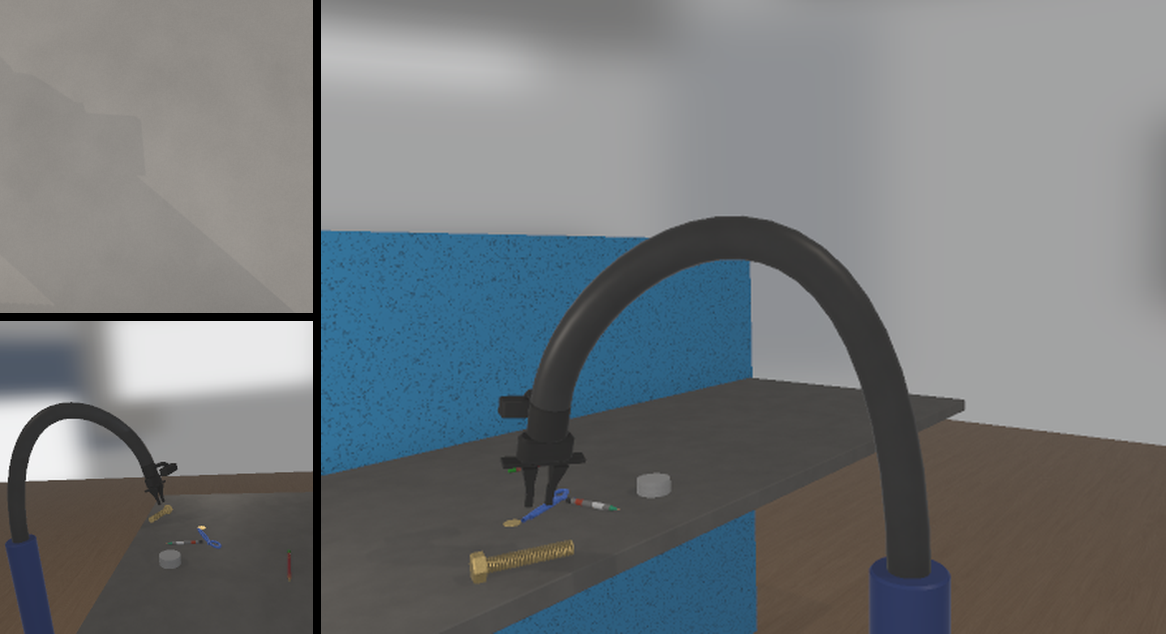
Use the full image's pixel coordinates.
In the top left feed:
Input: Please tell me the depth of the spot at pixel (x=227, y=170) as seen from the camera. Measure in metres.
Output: 0.173 metres
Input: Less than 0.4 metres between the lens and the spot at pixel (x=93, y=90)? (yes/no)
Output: Yes
